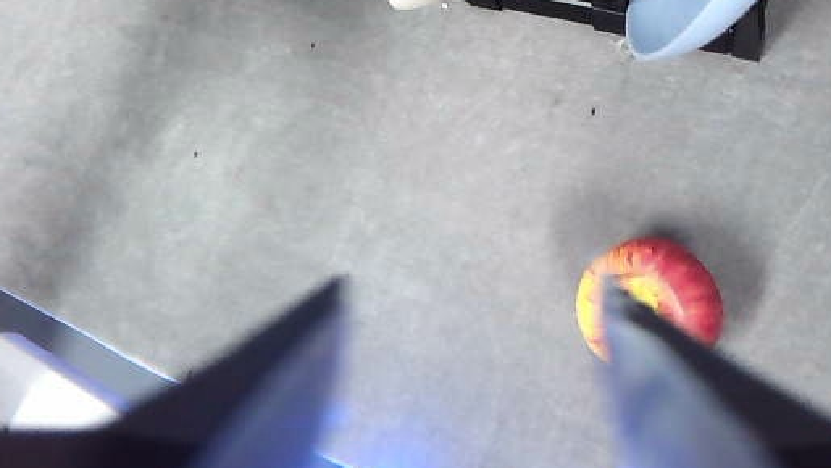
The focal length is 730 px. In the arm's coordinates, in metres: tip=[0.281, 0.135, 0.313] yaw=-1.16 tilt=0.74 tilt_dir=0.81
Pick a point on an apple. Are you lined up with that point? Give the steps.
Apple: at (655, 270)
Going straight down, the gripper lands at: (653, 356)
Offset right in the picture ~ 0.010 m
Offset up in the picture ~ 0.038 m
Picture right, in the arm's axes = (cos(yaw), sin(yaw)) = (cos(-1.16), sin(-1.16)) = (0.399, -0.917)
Picture up, in the arm's axes = (-sin(yaw), cos(yaw)) = (0.917, 0.399)
Move = offset right * picture right + offset up * picture up = 0.010 * (0.399, -0.917) + 0.038 * (0.917, 0.399) = (0.039, 0.006) m
Target = tip + move = (0.281, 0.135) + (0.039, 0.006) = (0.320, 0.141) m
Distance to move = sqrt(0.039**2 + 0.006**2) = 0.039 m
Lined up (within 0.02 m)? 0.039 >= 0.02, so no
